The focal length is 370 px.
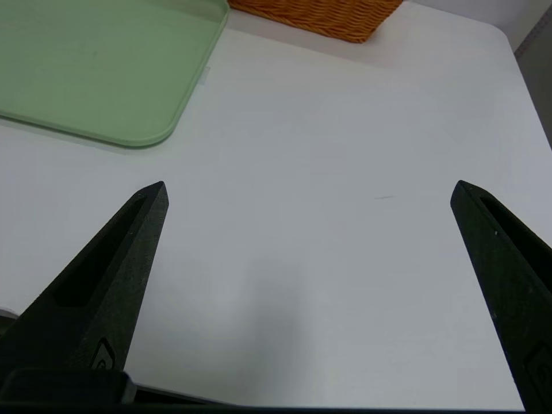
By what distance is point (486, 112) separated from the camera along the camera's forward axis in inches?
17.51

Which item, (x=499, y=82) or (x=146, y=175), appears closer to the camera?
(x=146, y=175)

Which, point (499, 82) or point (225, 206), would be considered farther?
point (499, 82)

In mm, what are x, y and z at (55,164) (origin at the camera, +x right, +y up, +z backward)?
(-172, 33, -290)

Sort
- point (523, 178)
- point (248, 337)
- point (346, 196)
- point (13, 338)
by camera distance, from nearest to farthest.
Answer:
1. point (13, 338)
2. point (248, 337)
3. point (346, 196)
4. point (523, 178)

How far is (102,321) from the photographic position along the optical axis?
73 millimetres

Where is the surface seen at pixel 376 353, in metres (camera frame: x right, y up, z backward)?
(0.069, -0.100, -0.252)

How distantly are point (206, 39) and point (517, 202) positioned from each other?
368 millimetres

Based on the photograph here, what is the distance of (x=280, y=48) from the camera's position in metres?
0.438

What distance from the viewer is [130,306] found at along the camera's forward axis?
0.089 metres

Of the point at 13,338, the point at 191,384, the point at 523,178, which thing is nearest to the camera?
the point at 13,338

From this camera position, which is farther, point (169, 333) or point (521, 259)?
point (169, 333)

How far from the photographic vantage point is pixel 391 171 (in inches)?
14.02

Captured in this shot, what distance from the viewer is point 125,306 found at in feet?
0.280

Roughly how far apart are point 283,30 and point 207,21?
9.3cm

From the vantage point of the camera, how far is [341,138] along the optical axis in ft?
1.209

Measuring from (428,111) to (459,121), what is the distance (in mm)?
37

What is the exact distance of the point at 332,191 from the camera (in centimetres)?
32.8

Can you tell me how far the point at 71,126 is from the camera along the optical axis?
31.1cm

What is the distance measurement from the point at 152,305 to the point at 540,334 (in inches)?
8.61

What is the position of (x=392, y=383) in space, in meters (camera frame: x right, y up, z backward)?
(0.076, -0.116, -0.243)

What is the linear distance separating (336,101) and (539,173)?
0.232m

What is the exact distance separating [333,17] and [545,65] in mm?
601
